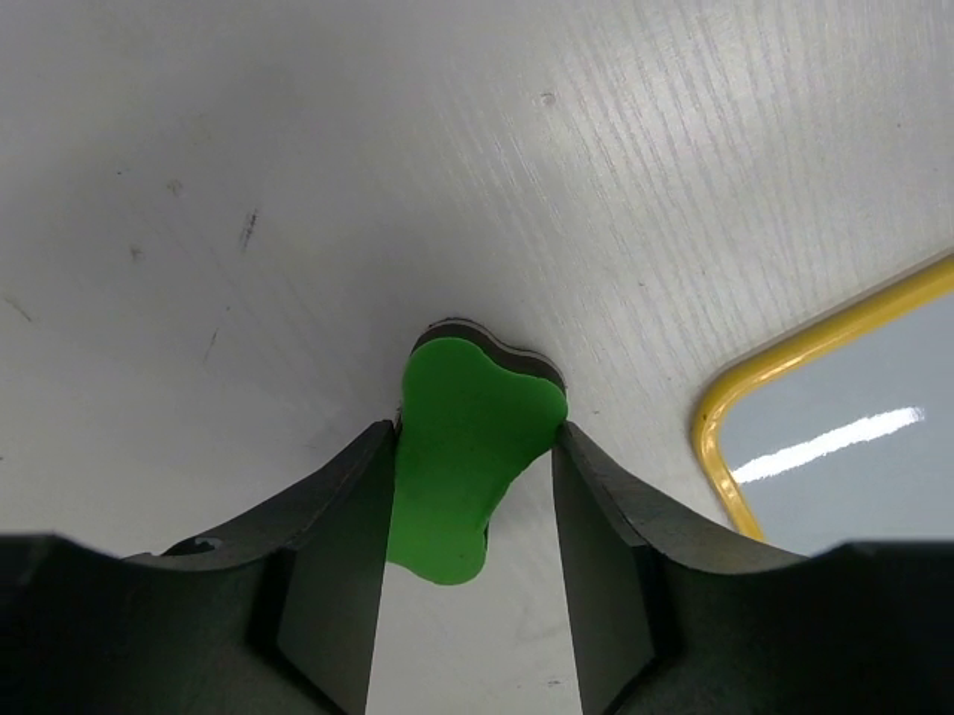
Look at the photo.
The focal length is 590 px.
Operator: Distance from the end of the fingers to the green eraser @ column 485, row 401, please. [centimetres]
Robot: 1.3 cm
